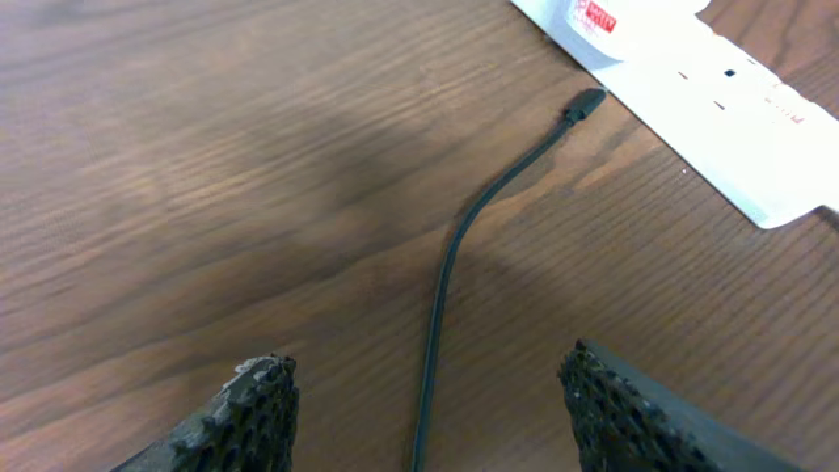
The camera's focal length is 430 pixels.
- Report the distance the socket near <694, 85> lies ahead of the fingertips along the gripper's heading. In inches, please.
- 6.2 in
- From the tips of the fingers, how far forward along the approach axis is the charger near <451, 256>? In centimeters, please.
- 9.6 cm
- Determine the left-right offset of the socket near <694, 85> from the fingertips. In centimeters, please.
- right: 14.2 cm
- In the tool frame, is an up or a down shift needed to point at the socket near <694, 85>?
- up
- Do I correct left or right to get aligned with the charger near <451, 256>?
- right
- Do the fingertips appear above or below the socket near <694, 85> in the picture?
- below
